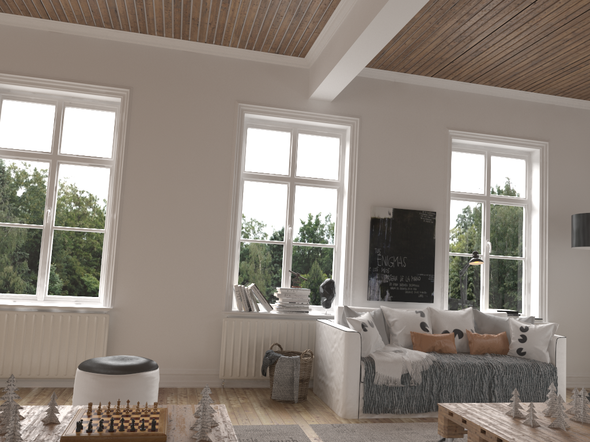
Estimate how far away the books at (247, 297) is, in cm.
470.5
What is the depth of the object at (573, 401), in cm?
305.0
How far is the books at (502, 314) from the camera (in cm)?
528.4
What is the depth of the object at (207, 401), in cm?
260.3
